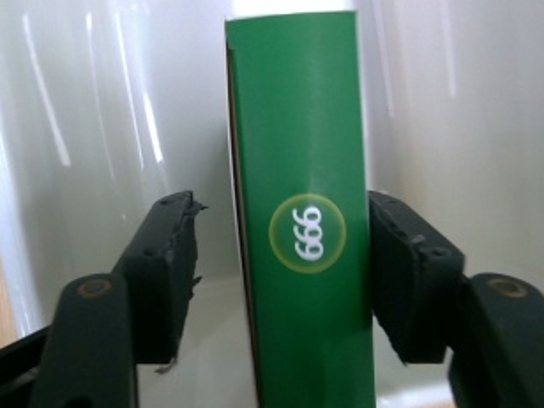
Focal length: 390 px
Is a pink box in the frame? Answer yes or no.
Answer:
No.
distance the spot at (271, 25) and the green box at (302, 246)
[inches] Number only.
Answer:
1.7
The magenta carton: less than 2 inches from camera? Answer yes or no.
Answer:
No magenta carton visible.
